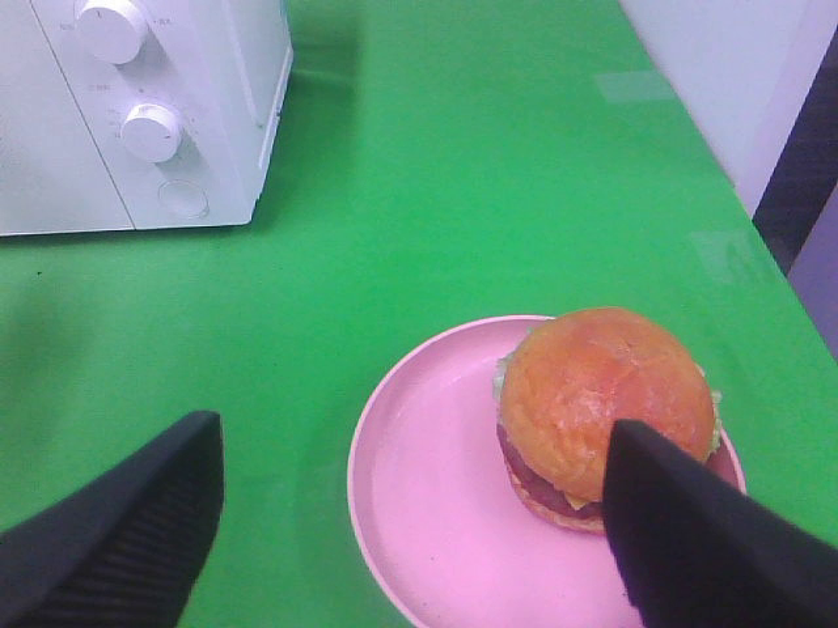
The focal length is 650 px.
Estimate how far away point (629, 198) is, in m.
0.535
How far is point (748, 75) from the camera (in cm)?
51.1
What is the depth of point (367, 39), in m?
0.742
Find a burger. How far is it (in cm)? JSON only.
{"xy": [604, 408], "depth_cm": 29.4}
